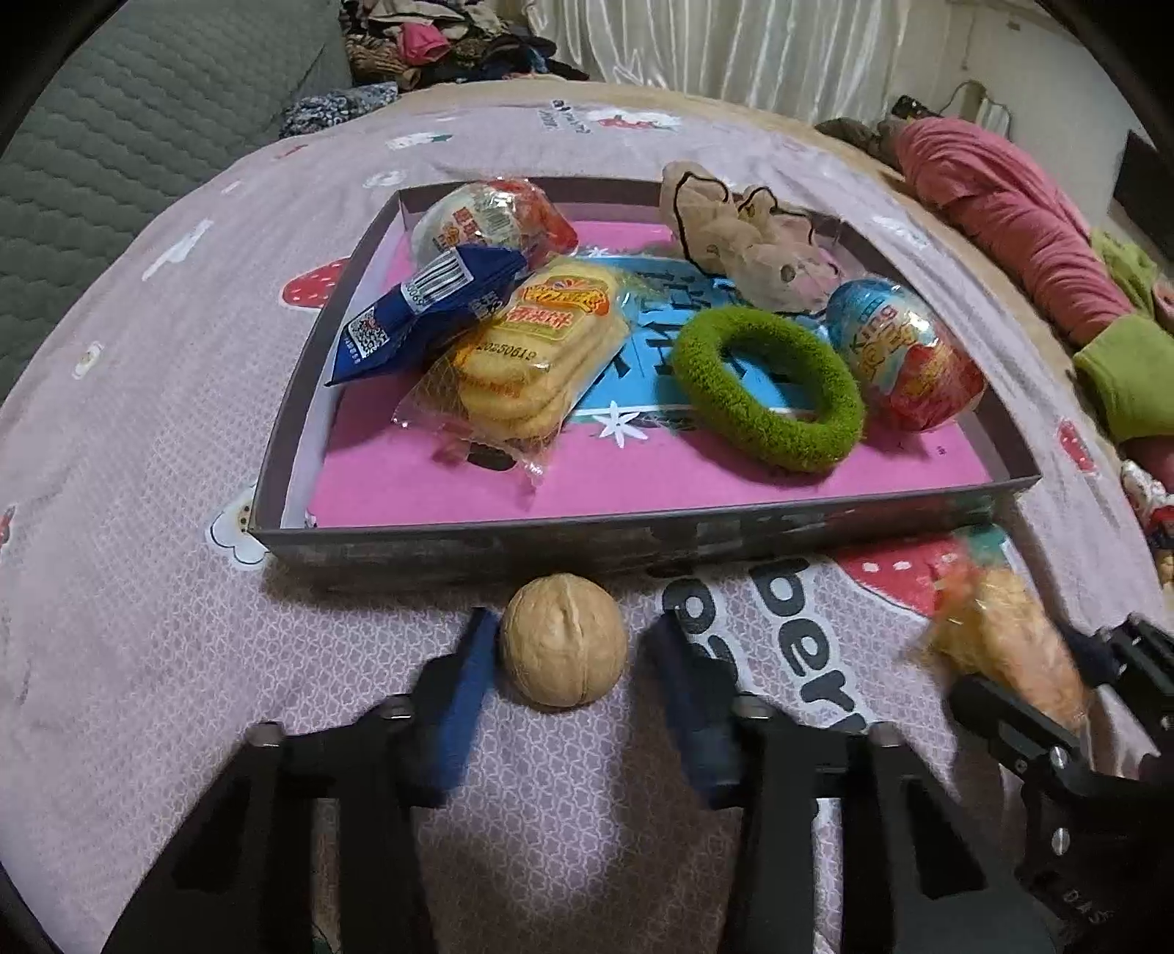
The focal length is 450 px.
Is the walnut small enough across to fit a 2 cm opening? No
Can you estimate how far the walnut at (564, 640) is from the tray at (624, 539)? About 2.9 cm
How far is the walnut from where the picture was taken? About 10.2 cm
